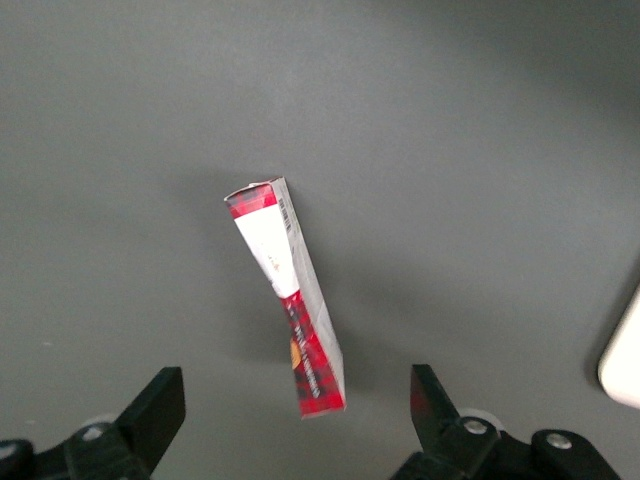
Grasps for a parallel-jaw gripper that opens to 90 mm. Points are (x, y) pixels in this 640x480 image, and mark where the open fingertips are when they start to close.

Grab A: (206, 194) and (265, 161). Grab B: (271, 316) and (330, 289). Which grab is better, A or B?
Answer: B

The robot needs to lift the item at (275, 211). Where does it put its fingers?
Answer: [[276, 302], [320, 290]]

